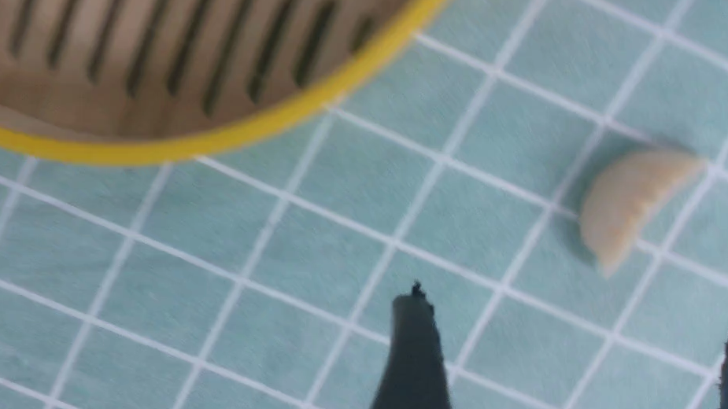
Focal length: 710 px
* **range to the small cream crescent dumpling located at (634, 187) (millimeters):** 272
* **real length of the small cream crescent dumpling located at (634, 187) (millimeters):** 48
